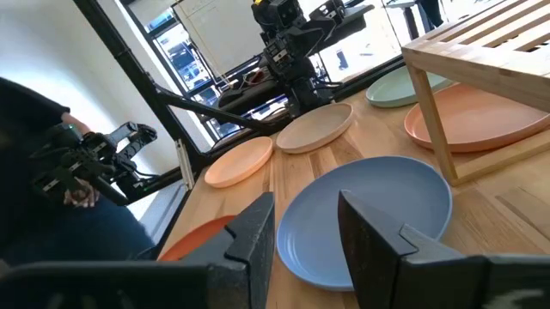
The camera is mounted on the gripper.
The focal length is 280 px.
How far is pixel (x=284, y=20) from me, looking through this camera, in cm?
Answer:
56.0 cm
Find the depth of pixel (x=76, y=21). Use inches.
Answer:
112.4 in
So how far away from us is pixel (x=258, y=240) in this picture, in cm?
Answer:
6.7 cm
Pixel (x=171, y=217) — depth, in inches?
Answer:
24.7 in
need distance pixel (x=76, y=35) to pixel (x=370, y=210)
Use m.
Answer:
3.689 m
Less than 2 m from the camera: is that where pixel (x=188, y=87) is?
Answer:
no
